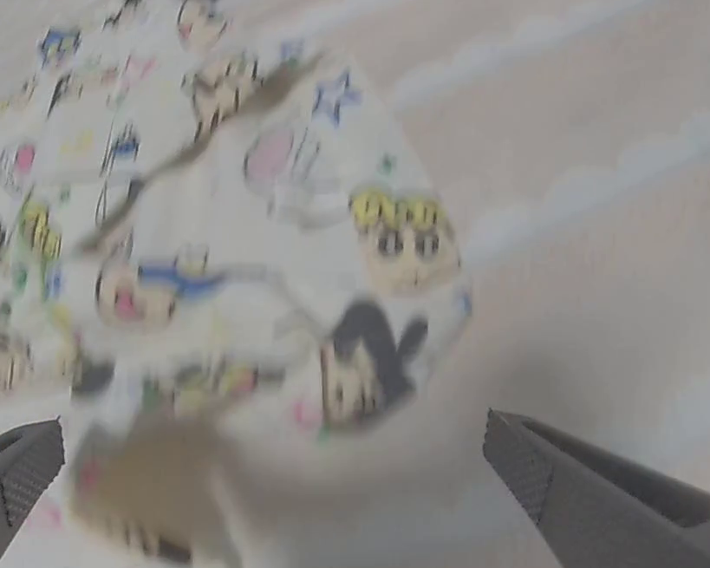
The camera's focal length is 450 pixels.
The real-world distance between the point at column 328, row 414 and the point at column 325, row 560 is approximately 4.3 cm.
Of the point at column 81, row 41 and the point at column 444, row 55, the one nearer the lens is the point at column 444, row 55.
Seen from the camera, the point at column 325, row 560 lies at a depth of 12.2 cm.
